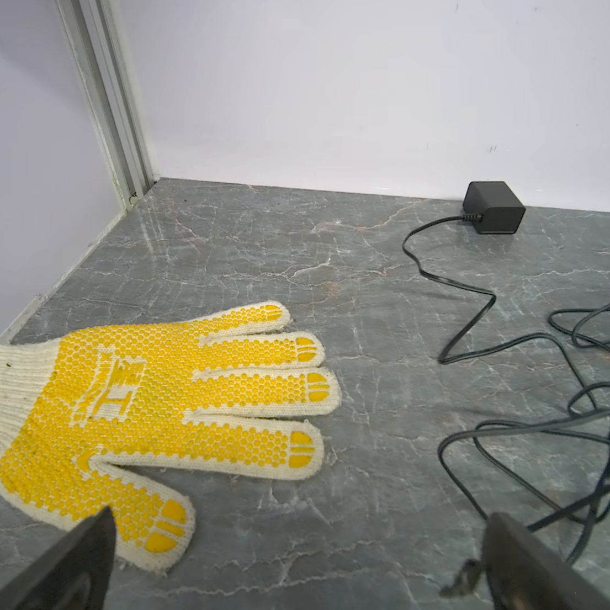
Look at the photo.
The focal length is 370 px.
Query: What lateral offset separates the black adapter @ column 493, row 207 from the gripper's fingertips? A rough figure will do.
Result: 0.18 meters right
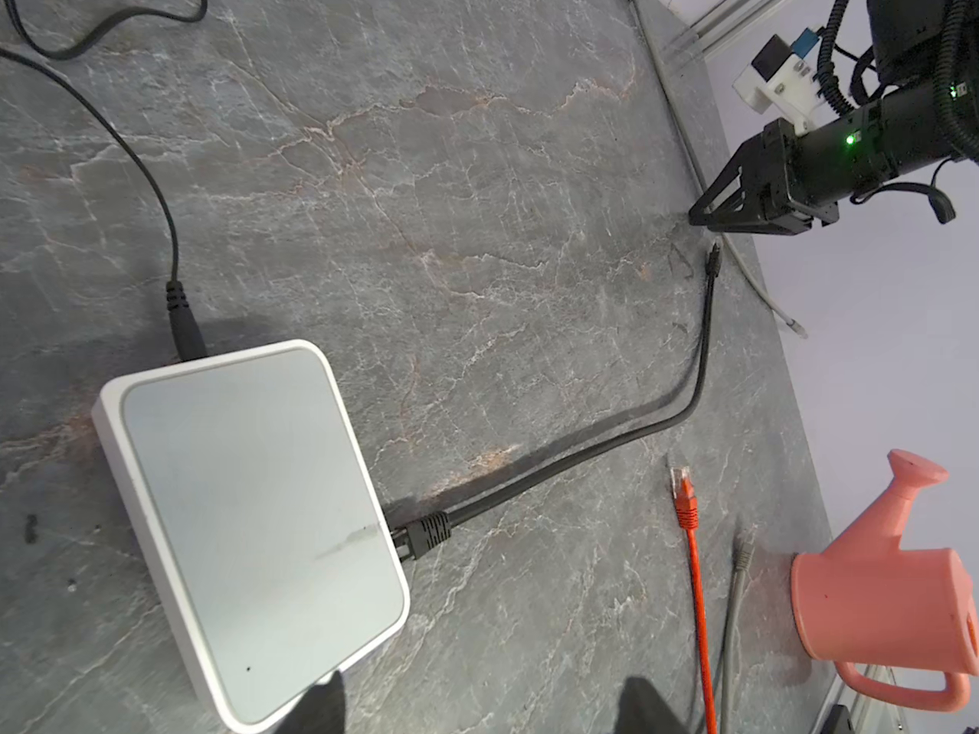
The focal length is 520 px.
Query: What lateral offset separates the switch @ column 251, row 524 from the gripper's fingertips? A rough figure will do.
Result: 0.07 meters left
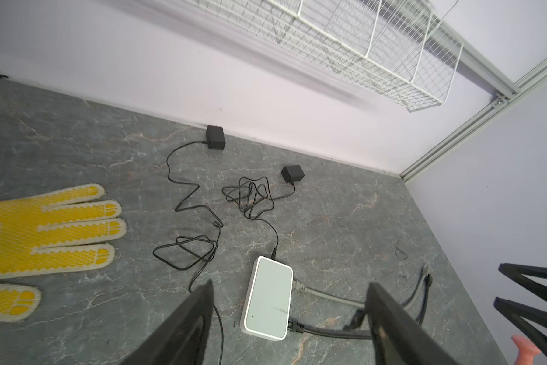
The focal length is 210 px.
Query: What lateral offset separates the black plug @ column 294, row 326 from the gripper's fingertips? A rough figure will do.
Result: 0.02 meters right
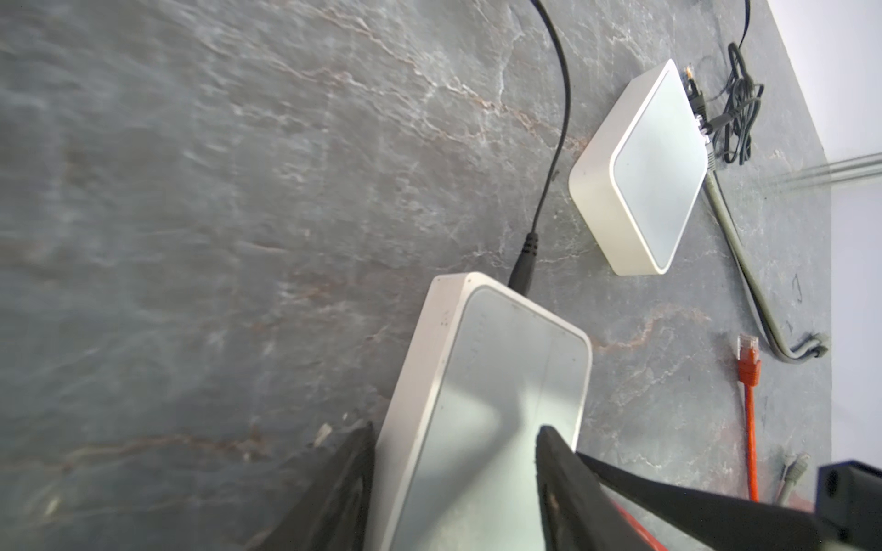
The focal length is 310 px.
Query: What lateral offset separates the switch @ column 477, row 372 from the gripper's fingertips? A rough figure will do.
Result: 0.01 meters right
